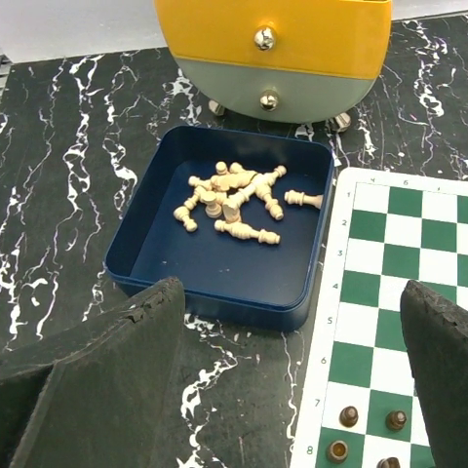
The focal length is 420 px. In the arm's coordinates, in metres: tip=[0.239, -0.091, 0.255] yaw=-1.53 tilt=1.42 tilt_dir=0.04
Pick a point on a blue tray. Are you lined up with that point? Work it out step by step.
Blue tray: pixel (246, 278)
Where the gripper would land, going straight down: (298, 406)
Error right in the image ≈ -0.050 m
Error up in the image ≈ 0.119 m
Image right, in the arm's axes = (cos(yaw), sin(yaw)) = (cos(-1.53), sin(-1.53)) = (0.041, -0.999)
Image up, in the arm's axes = (-sin(yaw), cos(yaw)) = (0.999, 0.041)
Move = error right * image right + error up * image up = -0.050 * (0.041, -0.999) + 0.119 * (0.999, 0.041) = (0.117, 0.055) m
Target = tip + move = (0.239, -0.091) + (0.117, 0.055) = (0.356, -0.036) m
Distance to move = sqrt(0.117^2 + 0.055^2) = 0.129 m
Lined up (within 0.02 m)? 0.129 >= 0.02, so no
